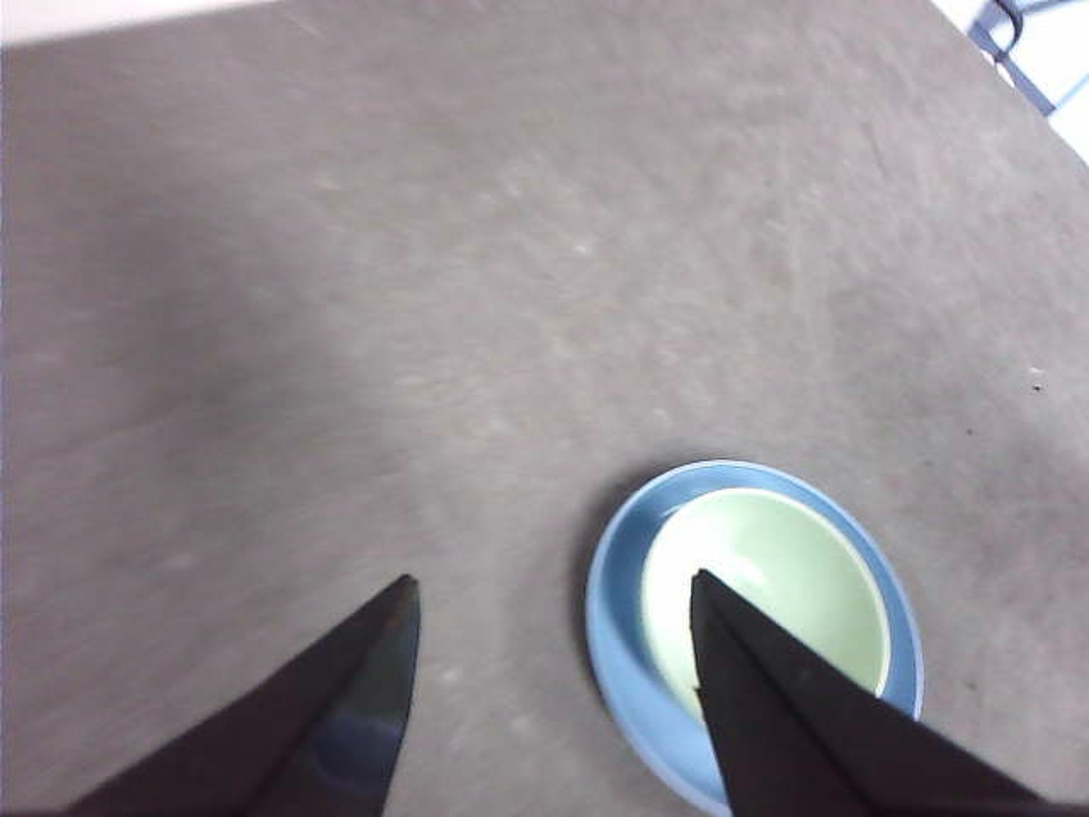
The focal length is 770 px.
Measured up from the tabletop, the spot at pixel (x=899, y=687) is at 1.7 centimetres.
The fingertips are 30.0 centimetres off the tabletop.
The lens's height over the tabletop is 41.8 centimetres.
